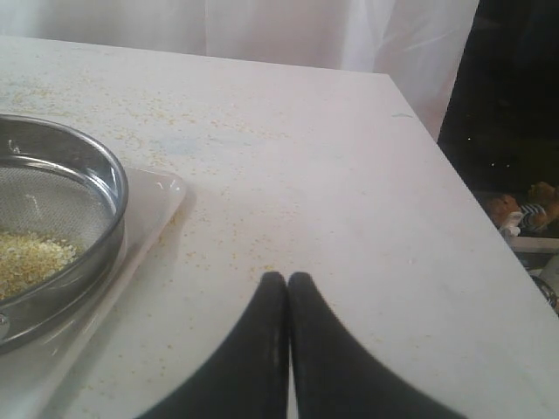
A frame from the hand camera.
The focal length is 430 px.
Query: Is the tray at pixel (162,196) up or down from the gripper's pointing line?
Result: Down.
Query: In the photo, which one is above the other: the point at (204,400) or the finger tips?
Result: The finger tips.
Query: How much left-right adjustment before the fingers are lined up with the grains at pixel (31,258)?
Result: 17.8 centimetres left.
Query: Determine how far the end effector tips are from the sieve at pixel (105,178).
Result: 29.2 centimetres.
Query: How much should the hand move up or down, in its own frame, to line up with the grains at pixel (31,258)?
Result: 8.1 centimetres down.
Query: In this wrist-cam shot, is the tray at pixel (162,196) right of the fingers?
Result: Nope.
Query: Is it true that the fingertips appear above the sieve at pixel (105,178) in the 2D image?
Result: Nope.
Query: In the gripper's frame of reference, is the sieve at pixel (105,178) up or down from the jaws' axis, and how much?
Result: 4.4 centimetres down.
